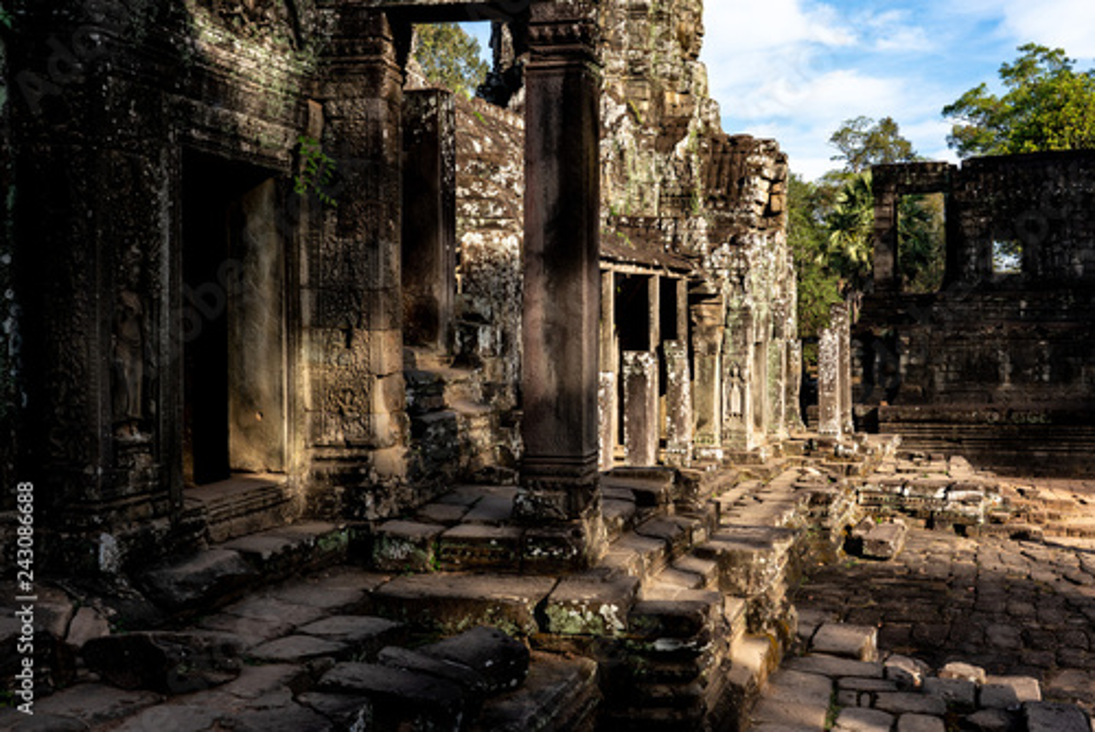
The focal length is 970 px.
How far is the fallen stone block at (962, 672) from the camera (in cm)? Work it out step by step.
Edges: (938, 670), (985, 678)
Physical size ≈ 34.1 cm
Size in pixels = √((985 - 938)² + (678 - 670)²) = 48 px
Depth = focal length × physical size / size in pixels = 970 × 34.1 / 48 = 689.1 cm
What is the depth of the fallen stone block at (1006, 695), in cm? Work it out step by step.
Edges: (979, 692), (1041, 693)
Physical size ≈ 38.8 cm
Size in pixels = √((1041 - 979)² + (693 - 692)²) = 62 px
Depth = focal length × physical size / size in pixels = 970 × 38.8 / 62 = 607.0 cm
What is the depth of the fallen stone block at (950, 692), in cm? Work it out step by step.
Edges: (924, 690), (976, 695)
Physical size ≈ 32.5 cm
Size in pixels = √((976 - 924)² + (695 - 690)²) = 52 px
Depth = focal length × physical size / size in pixels = 970 × 32.5 / 52 = 606.2 cm
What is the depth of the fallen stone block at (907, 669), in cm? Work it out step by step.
Edges: (884, 672), (926, 672)
Physical size ≈ 27.1 cm
Size in pixels = 926 - 884 = 42 px
Depth = focal length × physical size / size in pixels = 970 × 27.1 / 42 = 625.9 cm
